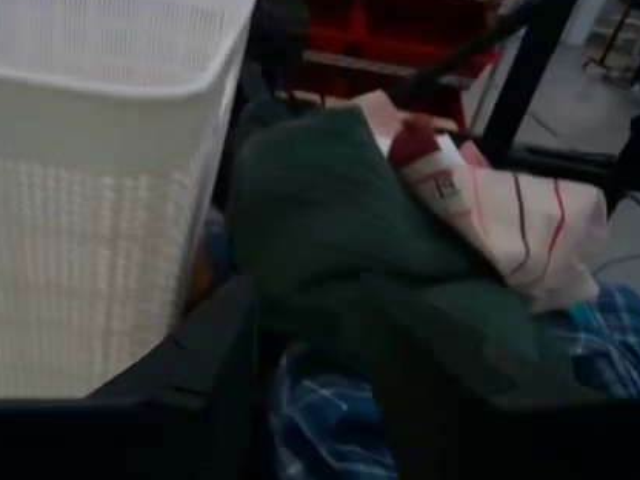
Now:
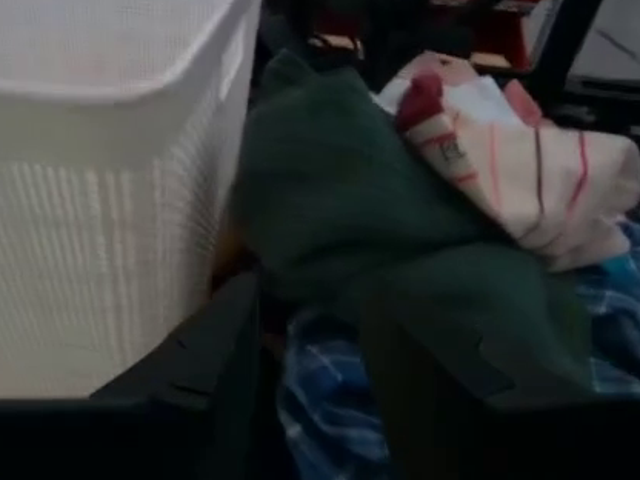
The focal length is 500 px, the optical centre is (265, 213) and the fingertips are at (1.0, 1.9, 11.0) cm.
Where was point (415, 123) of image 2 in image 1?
[410, 162]
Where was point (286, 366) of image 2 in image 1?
[281, 402]
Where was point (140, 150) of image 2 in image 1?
[162, 156]
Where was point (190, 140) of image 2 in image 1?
[199, 159]
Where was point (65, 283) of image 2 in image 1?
[60, 300]
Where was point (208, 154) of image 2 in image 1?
[203, 183]
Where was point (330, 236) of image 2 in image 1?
[333, 263]
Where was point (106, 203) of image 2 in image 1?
[118, 213]
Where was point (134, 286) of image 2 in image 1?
[132, 308]
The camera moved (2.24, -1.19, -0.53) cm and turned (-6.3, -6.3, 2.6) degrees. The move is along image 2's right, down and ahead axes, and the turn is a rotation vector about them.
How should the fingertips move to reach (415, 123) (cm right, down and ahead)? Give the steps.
Same point in image 1: (410, 162)
Lens distortion: small
Without the rotation = (410, 162) rotated by (6.3, 6.3, -2.6) degrees = (471, 94)
Parallax in x = 471 - 415 = 56 px
Pixels from centre = 471 - 265 = 206 px
Depth = (focal length * move right - pixels from centre * move ahead) / parallax = (500 * 2.24 - 206 * (-0.53)) / 56 = (1120 - (-109.18)) / 56 = 1229.18 / 56 = 21.9 cm
Right of the camera = (x - centre x) * depth / focal length = (415 - 265) * 21.9 / 500 = 6.6 cm
Down from the camera = (y - centre y) * depth / focal length = (123 - 213) * 21.9 / 500 = -3.9 cm
From the fingertips = (right, down, depth) - fingertips = (6.6, -3.9, 21.9) - (1.0, 1.9, 11.0) = (5.6, -5.8, 10.9) cm
If I closed now, would that point be between the fingertips? no
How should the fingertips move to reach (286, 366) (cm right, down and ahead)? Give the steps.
Same point in image 1: (281, 402)
Lens distortion: small
Without the rotation = (281, 402) rotated by (6.3, 6.3, -2.6) degrees = (342, 341)
Parallax in x = 342 - 286 = 56 px
Pixels from centre = 342 - 265 = 77 px
Depth = (focal length * move right - pixels from centre * move ahead) / parallax = (500 * 2.24 - 77 * (-0.53)) / 56 = (1120 - (-40.81)) / 56 = 1160.81 / 56 = 20.7 cm
Right of the camera = (x - centre x) * depth / focal length = (286 - 265) * 20.7 / 500 = 0.9 cm
Down from the camera = (y - centre y) * depth / focal length = (366 - 213) * 20.7 / 500 = 6.3 cm
From the fingertips = (right, down, depth) - fingertips = (0.9, 6.3, 20.7) - (1.0, 1.9, 11.0) = (-0.1, 4.4, 9.7) cm
If I closed now, would that point be between the fingertips? no
